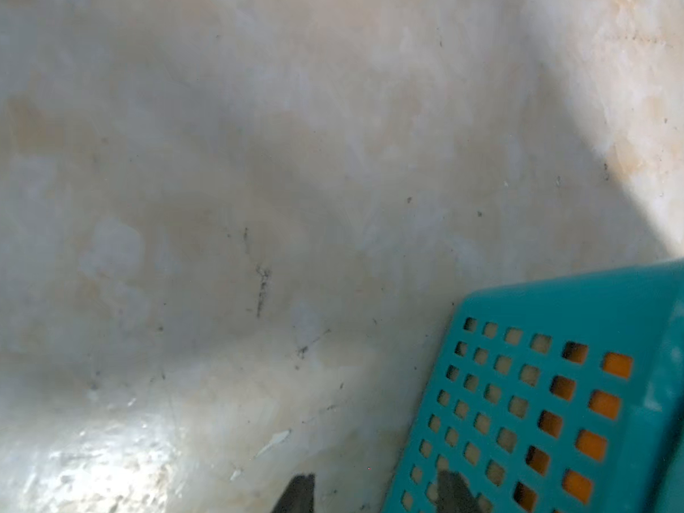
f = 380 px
### Am I right that the surface at column 467, row 383 is closer to the camera than the surface at column 128, row 445, or not? Write 1 for yes and 0 for no.
0

### Am I right that the surface at column 538, row 246 is closer to the camera than the surface at column 359, row 126, or not? Write 1 for yes and 0 for no.
0

### Am I right that the surface at column 321, row 198 is closer to the camera than the surface at column 484, row 84, or not? Write 1 for yes and 0 for no.
1

